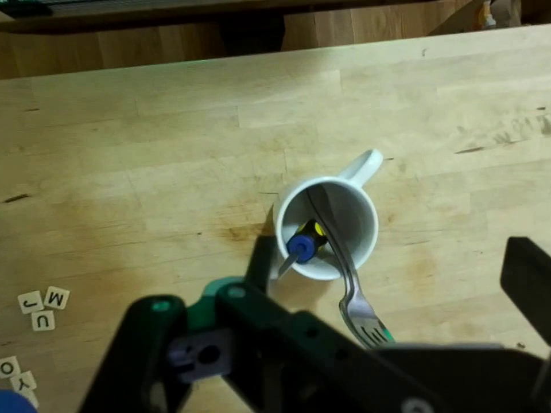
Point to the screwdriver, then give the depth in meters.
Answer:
[304, 244], 0.323 meters

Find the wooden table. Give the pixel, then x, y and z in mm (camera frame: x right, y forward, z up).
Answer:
[169,172], at (-101, 412, 32)

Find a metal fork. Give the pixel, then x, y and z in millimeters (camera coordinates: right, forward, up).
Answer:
[345,267], at (55, 330, -48)

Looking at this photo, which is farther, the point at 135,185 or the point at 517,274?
the point at 135,185

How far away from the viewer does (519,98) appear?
1.386 ft

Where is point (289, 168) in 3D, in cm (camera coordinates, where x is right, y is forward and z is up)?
(1.4, 41.8, 3.8)

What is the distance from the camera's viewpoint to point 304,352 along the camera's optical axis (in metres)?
0.085

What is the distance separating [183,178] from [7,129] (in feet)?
0.517

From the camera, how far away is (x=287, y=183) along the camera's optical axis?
1.376 ft

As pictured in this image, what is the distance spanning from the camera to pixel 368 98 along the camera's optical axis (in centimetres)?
41.3

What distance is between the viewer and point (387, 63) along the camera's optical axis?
410 millimetres

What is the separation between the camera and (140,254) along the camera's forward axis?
41.9 cm

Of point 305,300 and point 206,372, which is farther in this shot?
point 305,300

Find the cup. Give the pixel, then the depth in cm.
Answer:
(358, 221), 36.0 cm

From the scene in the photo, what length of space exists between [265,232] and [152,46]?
99.7 cm

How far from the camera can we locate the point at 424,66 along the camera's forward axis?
1.353 ft

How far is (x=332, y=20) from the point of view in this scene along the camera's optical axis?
1266 millimetres

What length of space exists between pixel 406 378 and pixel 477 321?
1.436 ft

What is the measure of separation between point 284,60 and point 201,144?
0.113 m

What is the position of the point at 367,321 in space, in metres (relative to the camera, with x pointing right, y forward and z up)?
(0.067, 0.299, -0.083)

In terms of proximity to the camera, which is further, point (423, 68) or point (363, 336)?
point (423, 68)
